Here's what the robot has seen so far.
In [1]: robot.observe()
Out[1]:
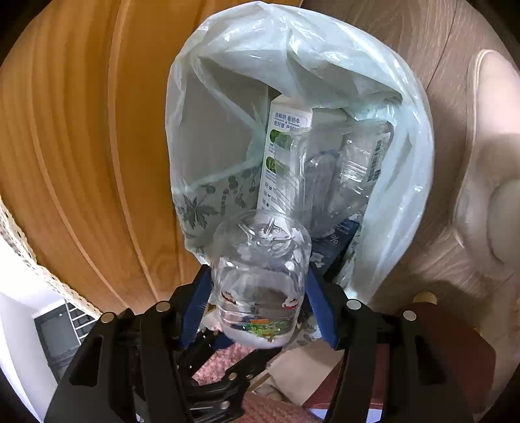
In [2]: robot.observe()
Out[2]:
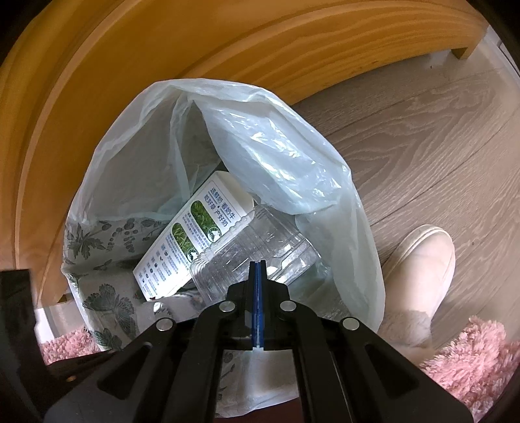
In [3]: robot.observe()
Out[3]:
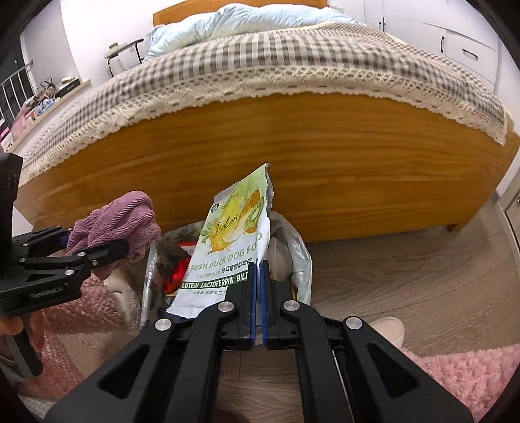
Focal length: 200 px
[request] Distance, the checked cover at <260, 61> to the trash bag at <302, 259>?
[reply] Approximately 257 mm.
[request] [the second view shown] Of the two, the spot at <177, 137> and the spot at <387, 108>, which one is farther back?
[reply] The spot at <387, 108>.
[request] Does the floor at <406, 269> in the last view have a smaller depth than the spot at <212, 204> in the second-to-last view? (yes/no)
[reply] No.
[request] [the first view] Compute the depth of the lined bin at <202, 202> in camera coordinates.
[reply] Approximately 246 mm.
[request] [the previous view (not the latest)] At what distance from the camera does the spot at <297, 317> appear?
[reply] Approximately 71 mm.
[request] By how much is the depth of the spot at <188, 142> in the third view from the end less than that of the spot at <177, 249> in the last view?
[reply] 179 mm.
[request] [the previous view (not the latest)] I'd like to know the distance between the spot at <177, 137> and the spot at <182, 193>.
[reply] Approximately 82 mm.
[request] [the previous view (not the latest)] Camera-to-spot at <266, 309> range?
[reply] Approximately 81 mm.
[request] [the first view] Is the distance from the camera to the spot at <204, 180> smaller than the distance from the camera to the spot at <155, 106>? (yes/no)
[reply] No.
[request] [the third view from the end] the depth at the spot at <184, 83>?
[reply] Approximately 141 mm.
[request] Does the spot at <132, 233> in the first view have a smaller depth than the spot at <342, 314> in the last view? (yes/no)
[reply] Yes.
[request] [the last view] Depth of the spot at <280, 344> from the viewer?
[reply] Approximately 68 mm.
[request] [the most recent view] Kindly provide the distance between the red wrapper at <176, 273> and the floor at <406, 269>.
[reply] Approximately 561 mm.
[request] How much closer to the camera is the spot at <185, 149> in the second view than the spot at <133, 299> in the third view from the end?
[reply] 199 mm.
